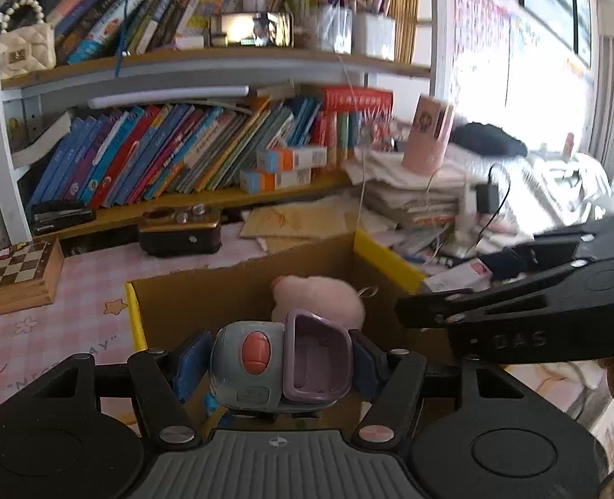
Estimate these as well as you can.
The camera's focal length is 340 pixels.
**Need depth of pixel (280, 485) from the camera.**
Around 46 mm.

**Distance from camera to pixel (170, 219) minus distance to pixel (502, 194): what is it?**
Estimated -141 mm.

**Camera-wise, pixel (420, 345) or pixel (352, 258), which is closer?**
pixel (420, 345)

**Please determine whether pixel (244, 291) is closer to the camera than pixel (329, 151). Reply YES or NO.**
YES

